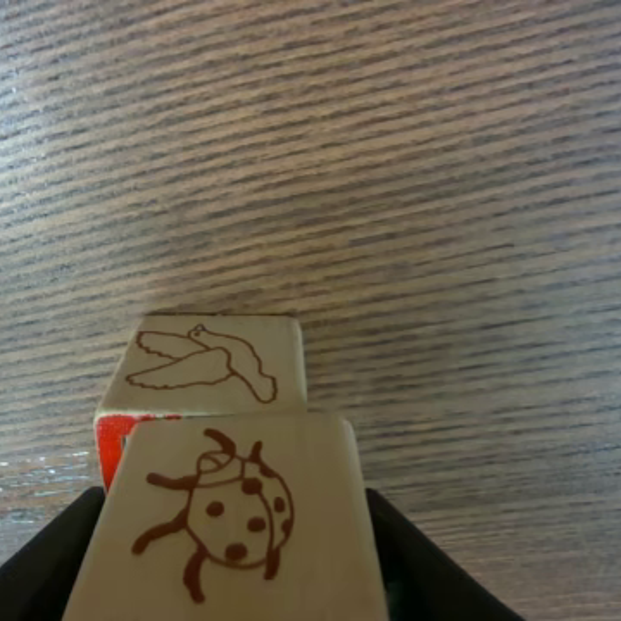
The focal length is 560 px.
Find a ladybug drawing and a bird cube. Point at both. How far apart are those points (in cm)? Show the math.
Ladybug drawing: pixel (235, 518), depth ≈ 6.5 cm
Bird cube: pixel (209, 364), depth ≈ 9.0 cm
Gap in the image plane ≈ 1.6 cm
Depth gap = 9.0 - 6.5 = 2.5 cm
Total distance = √(gap in the image plane² + depth gap²) = √(1.6² + 2.5²) = 3.0 cm
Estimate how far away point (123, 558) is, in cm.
6.1
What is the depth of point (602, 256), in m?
0.093
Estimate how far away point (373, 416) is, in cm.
11.0
